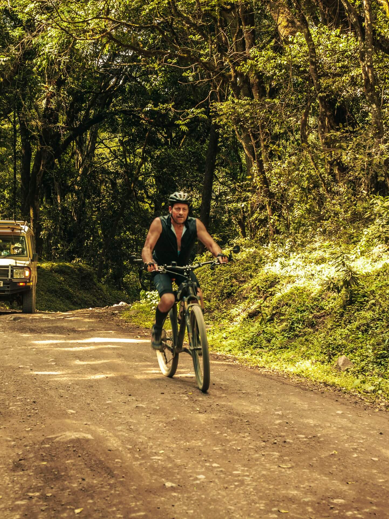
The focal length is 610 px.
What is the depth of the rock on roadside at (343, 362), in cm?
804.7
